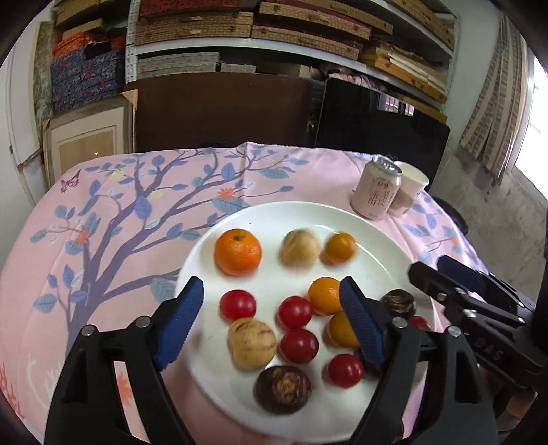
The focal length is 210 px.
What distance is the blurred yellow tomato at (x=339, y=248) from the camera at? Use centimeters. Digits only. 21.6
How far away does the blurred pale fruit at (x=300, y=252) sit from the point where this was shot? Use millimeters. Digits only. 205
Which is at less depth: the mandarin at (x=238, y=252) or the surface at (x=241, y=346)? surface at (x=241, y=346)
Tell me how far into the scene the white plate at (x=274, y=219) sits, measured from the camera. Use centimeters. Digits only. 25.2
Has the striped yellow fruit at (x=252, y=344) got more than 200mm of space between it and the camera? no
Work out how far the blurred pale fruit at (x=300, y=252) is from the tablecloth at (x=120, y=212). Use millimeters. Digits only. 251
